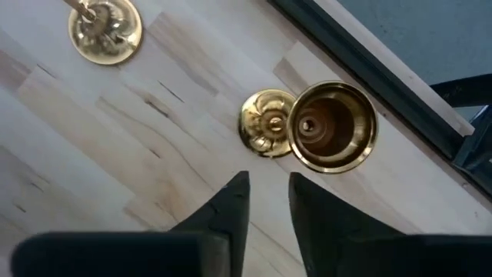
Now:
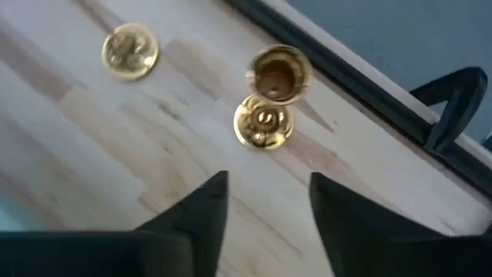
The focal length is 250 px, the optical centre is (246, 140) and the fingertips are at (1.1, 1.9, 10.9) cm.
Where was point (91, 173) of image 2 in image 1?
[66, 179]
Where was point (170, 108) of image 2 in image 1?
[158, 103]
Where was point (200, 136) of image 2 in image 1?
[196, 138]
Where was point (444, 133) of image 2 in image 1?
[478, 148]
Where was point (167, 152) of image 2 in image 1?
[158, 157]
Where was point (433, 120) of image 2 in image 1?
[462, 129]
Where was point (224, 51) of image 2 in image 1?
[226, 34]
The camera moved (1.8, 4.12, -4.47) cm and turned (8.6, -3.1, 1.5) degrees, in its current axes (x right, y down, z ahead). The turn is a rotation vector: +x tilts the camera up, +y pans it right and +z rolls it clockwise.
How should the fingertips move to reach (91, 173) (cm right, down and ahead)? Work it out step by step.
Match in image 1: (66, 179)
Lens distortion: small
With the camera's turn undone = (66, 179) rotated by (-8.6, 3.1, -1.5) degrees = (81, 221)
Disparity in y = 221 − 173 = 48 px
Pixels from centre = 221 − 140 = 81 px
Depth = (focal length × move down − pixels from centre × move ahead) / disparity = (250 × 4.12 − 81 × (-4.47)) / 48 = (1030 − (-362.07)) / 48 = 1392.07 / 48 = 29.0 cm
Right of the camera ≈ -18.2 cm
Down from the camera ≈ 3.9 cm
From the fingertips = (right, down, depth) − fingertips = (-18.2, 3.9, 29.0) − (1.1, 1.9, 10.9) = (-19.3, 2.0, 18.1) cm
Between the fingers? no
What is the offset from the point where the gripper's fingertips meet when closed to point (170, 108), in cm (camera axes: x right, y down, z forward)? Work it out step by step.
Match in image 1: (158, 103)
Lens distortion: small
With the camera's turn undone = (158, 103) rotated by (-8.6, 3.1, -1.5) degrees = (173, 143)
Disparity in y = 143 − 108 = 35 px
Pixels from centre = 143 − 140 = 3 px
Depth = (focal length × move down − pixels from centre × move ahead) / disparity = (250 × 4.12 − 3 × (-4.47)) / 35 = (1030 − (-13.41)) / 35 = 1043.41 / 35 = 29.8 cm
Right of the camera = (x − centre x) × depth / focal length = (170 − 246) × 29.8 / 250 = -9.1 cm
Down from the camera = (y − centre y) × depth / focal length = (108 − 140) × 29.8 / 250 = -3.8 cm
From the fingertips = (right, down, depth) − fingertips = (-9.1, -3.8, 29.8) − (1.1, 1.9, 10.9) = (-10.2, -5.7, 18.9) cm
Between the fingers? no
